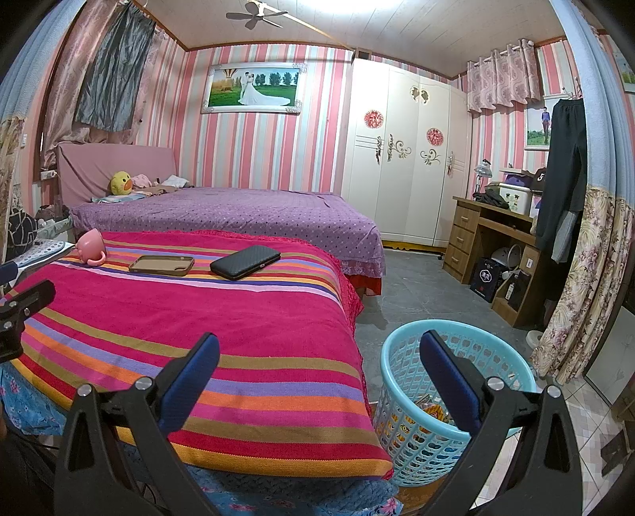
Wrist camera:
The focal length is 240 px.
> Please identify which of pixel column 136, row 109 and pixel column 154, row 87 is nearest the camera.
pixel column 136, row 109
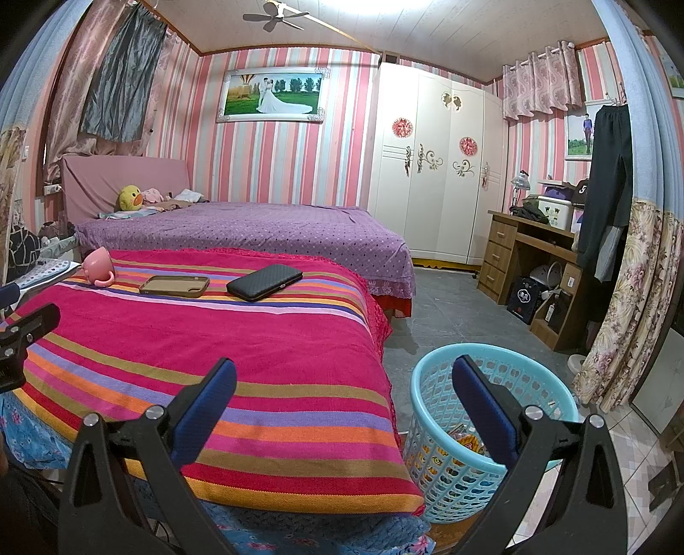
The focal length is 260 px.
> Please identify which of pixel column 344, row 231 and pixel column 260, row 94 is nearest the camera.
pixel column 344, row 231
